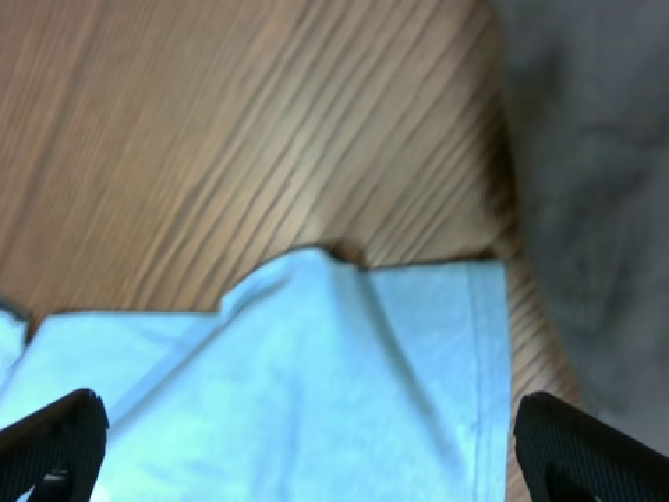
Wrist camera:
Prompt: How far is the surface at <402, 117> away from the surface at <404, 162>? [cm]
Response: 2.0 cm.

Prompt: How far is the surface at <272, 385> away from the surface at <110, 434>?
A. 12.1 cm
B. 7.3 cm
Response: A.

Prompt: How far is the surface at <35, 321> away from the surface at <577, 328>?
A. 29.2 cm
B. 44.1 cm
Response: A.

Prompt: Need depth of the surface at <577, 328> from the camera.
A. 17.4 cm
B. 9.9 cm
C. 5.7 cm
D. 30.4 cm
Response: A.

Prompt: How much distance separates the camera from the surface at <402, 117>?
A. 20.3 cm
B. 187.1 cm
C. 42.5 cm
D. 89.2 cm
Response: A.

Prompt: Estimate depth: the surface at <110, 434>.
A. 55.5 cm
B. 28.1 cm
Response: B.

